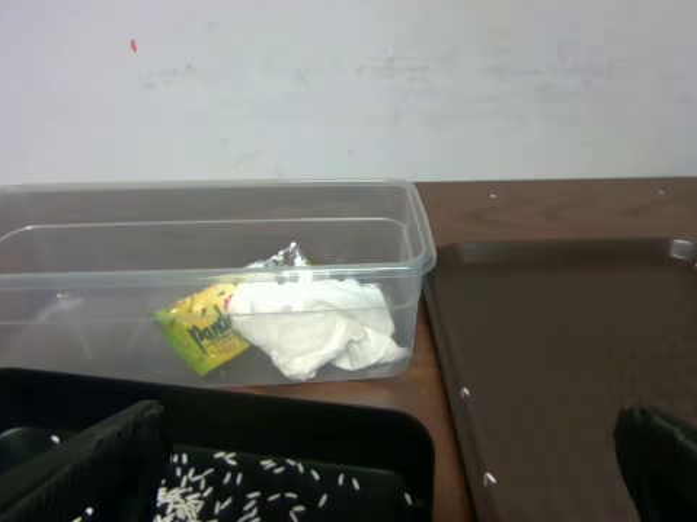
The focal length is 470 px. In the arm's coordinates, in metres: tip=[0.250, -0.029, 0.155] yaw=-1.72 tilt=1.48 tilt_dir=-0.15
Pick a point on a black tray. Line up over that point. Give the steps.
Black tray: pixel (10, 410)
Where the gripper would land: below the picture
Gap right in the picture ~ -0.223 m
Gap up in the picture ~ 0.124 m
Picture right, in the arm's axes = (cos(yaw), sin(yaw)) = (cos(-1.72), sin(-1.72)) = (-0.149, -0.989)
Picture up, in the arm's axes = (-sin(yaw), cos(yaw)) = (0.989, -0.149)
Move = gap right * picture right + gap up * picture up = -0.223 * (-0.149, -0.989) + 0.124 * (0.989, -0.149) = (0.156, 0.202) m
Goal = tip + move = (0.250, -0.029) + (0.156, 0.202) = (0.406, 0.173) m
Distance to move = sqrt(0.156**2 + 0.202**2) = 0.255 m
Lined up before the move (within 0.02 m)? 0.255 >= 0.02, so no
